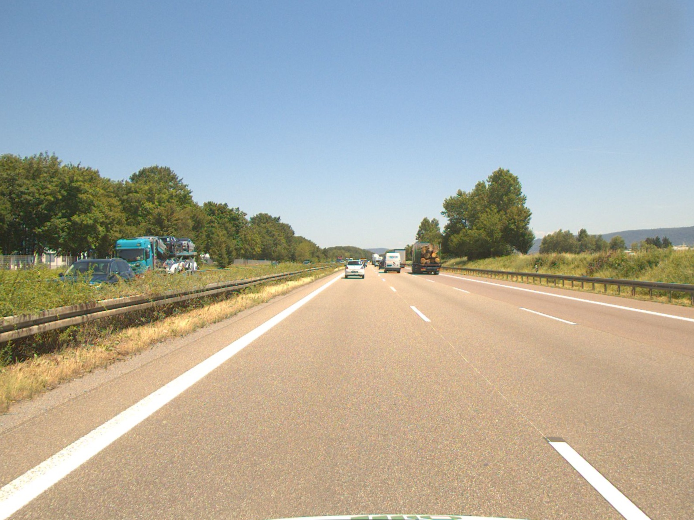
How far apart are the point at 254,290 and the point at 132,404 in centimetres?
2161

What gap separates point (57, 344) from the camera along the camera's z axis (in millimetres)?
11191

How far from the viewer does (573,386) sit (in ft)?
28.4

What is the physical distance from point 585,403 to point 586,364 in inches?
119

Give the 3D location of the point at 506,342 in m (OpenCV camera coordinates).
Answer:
(3.03, 1.50, 13.24)

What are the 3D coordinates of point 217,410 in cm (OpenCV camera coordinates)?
(-132, 146, 716)

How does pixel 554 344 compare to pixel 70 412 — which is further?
pixel 554 344

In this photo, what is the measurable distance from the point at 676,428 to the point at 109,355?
26.2 ft

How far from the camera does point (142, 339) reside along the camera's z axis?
12774 mm

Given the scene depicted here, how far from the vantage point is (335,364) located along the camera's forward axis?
10.3m

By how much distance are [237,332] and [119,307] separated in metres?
2.51

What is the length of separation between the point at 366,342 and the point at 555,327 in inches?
222

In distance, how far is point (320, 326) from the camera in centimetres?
1626

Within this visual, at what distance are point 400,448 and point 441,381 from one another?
3193 millimetres

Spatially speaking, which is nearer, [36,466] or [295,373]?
[36,466]

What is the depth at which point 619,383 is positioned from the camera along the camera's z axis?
29.3 ft

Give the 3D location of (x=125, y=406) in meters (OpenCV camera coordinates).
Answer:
(-2.29, 1.45, 7.34)

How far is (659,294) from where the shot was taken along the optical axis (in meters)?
30.5

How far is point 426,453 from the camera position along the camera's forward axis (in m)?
5.57

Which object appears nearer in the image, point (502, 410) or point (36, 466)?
point (36, 466)

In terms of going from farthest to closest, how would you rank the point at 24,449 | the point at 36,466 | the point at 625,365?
the point at 625,365 → the point at 24,449 → the point at 36,466

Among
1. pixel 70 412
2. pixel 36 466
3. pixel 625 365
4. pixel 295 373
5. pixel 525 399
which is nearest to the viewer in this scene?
pixel 36 466

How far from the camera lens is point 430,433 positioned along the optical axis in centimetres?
618
